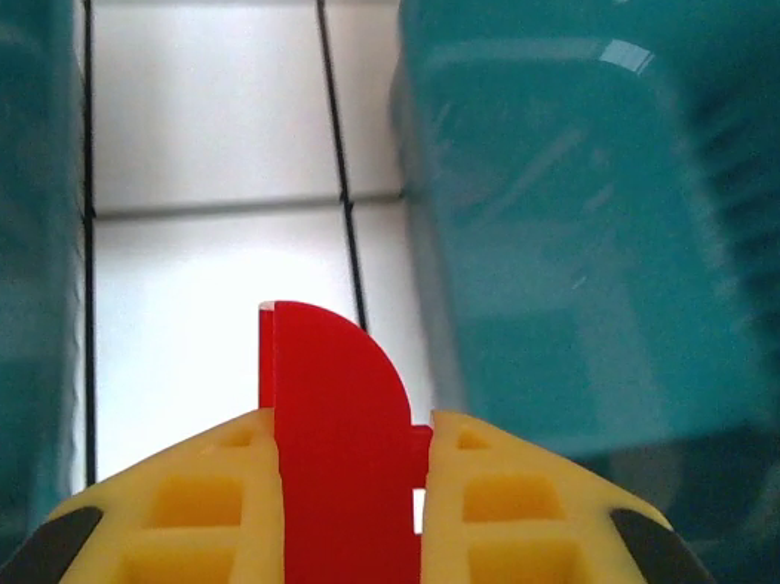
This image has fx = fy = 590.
- I'd like to know the width of the tile @ (209,95).
- 9.3 centimetres
- Tell me how far into the scene the tile @ (209,95) sits, measured from the camera.
- 24.1 centimetres
